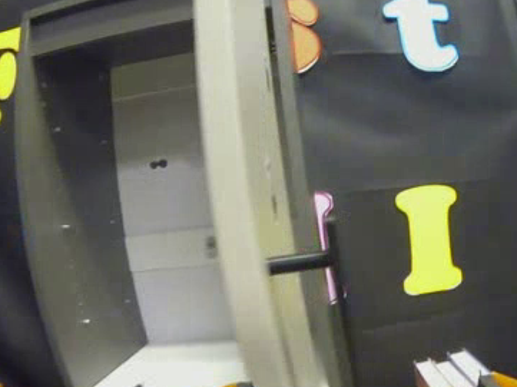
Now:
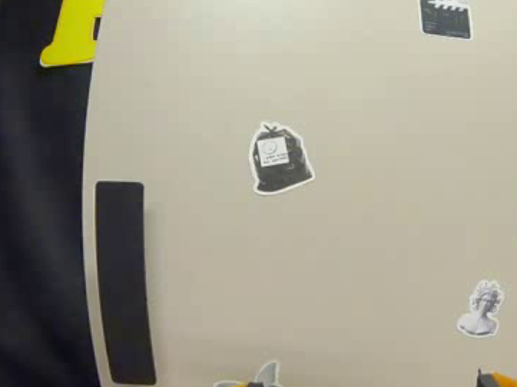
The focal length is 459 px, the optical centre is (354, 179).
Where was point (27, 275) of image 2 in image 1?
out of view
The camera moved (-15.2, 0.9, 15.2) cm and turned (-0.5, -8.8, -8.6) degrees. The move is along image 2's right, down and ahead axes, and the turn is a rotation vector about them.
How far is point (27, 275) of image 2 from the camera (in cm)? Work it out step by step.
Match in image 1: out of view, so can't triangulate
Depth ≈ 76.7 cm
